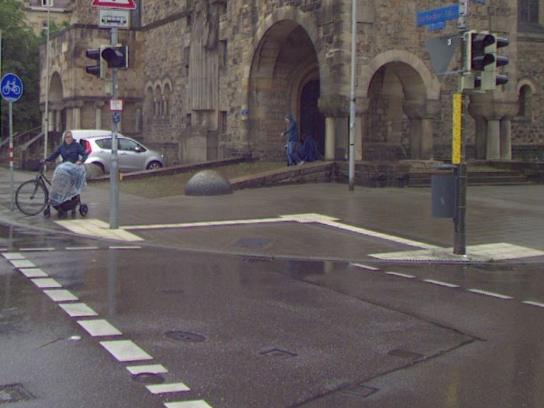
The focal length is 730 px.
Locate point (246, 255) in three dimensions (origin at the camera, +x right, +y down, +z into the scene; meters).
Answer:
(-0.39, 0.72, 10.98)

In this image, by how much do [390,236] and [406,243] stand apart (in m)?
0.68

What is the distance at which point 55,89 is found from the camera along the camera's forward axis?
125ft

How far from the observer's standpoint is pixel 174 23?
32.2 metres

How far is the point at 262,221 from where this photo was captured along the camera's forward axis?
1415 centimetres

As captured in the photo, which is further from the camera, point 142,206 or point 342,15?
point 342,15

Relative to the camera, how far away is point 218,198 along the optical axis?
1774 cm

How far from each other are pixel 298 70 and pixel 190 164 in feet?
18.4

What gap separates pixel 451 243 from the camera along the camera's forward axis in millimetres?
12383

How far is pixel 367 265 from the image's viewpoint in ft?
33.6

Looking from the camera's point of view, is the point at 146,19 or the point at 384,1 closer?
the point at 384,1

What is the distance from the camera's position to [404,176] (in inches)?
847

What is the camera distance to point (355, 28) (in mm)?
19475

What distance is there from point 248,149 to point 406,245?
49.9 ft

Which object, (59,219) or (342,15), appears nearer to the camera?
(59,219)

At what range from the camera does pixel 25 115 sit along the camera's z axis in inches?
1808

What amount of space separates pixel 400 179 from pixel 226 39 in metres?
10.5

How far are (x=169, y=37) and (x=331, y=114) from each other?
12.5 m

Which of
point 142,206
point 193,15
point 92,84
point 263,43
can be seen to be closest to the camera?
point 142,206

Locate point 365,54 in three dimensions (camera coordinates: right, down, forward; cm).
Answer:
(271, -431, 2267)

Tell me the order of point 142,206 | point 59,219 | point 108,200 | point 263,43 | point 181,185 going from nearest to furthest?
point 59,219 → point 142,206 → point 108,200 → point 181,185 → point 263,43

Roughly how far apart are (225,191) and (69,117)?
1861 cm

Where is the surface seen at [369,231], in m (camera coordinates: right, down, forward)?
(1.62, 0.44, 13.51)
